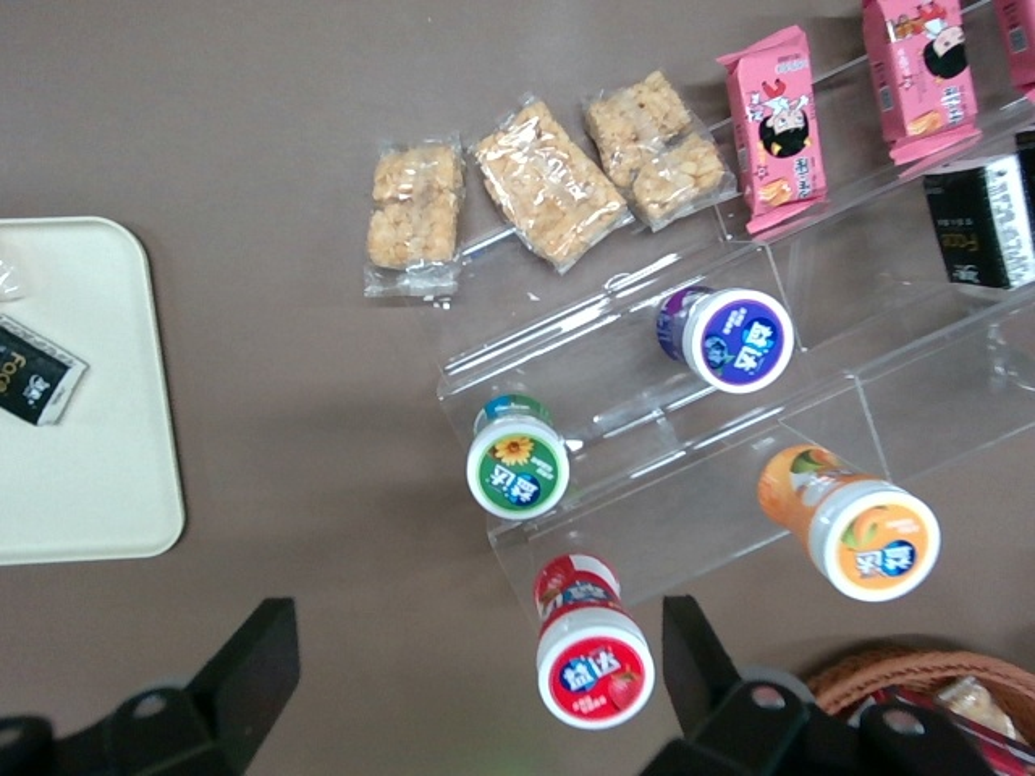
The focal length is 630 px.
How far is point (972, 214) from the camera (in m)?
0.358
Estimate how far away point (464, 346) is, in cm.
49.0
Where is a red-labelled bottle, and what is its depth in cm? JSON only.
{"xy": [592, 663], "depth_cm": 28.7}
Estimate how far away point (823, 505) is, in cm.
29.5
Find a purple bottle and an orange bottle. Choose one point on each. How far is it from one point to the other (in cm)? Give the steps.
Purple bottle: pixel (738, 340), depth ≈ 32.4 cm
Orange bottle: pixel (867, 537), depth ≈ 28.2 cm
Gap in the image plane ≈ 10.3 cm
Depth gap = 32.4 − 28.2 = 4.2 cm
Total distance = √(gap in the image plane² + depth gap²) = √(10.3² + 4.2²) = 11.1 cm
